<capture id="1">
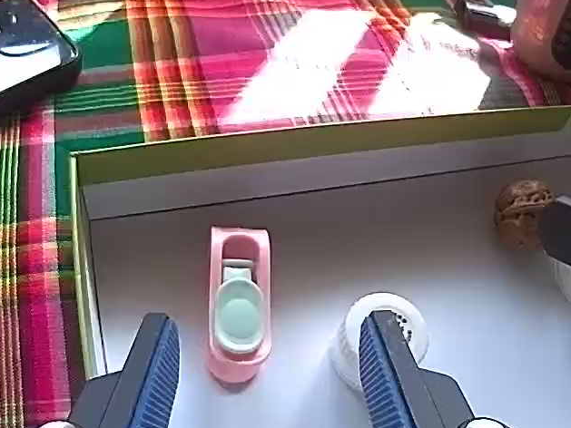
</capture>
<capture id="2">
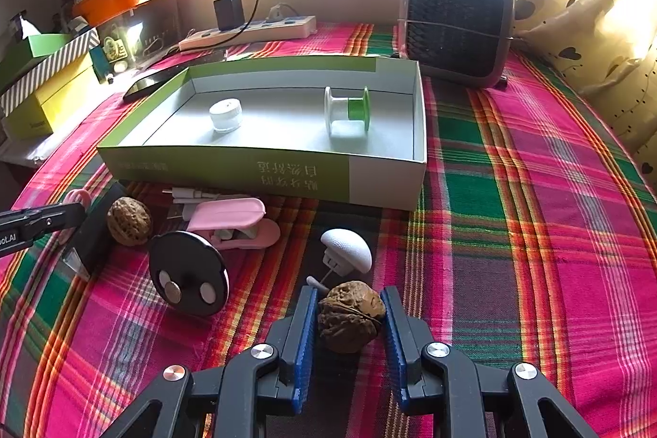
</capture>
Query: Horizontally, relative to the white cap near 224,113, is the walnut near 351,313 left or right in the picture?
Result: right
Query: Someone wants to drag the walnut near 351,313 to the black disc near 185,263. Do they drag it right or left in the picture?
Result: left
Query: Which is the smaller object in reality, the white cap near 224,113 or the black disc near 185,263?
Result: the white cap
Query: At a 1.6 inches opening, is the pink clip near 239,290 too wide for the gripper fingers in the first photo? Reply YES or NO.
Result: NO
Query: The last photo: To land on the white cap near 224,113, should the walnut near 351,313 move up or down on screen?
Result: up
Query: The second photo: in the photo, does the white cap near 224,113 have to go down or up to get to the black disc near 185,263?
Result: down
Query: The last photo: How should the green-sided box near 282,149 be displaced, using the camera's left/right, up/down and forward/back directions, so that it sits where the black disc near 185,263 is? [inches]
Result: 1.6 inches to the left, 2.2 inches down, 1.1 inches back
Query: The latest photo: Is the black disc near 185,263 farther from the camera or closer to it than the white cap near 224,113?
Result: closer
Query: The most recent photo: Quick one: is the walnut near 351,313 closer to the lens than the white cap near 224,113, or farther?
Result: closer
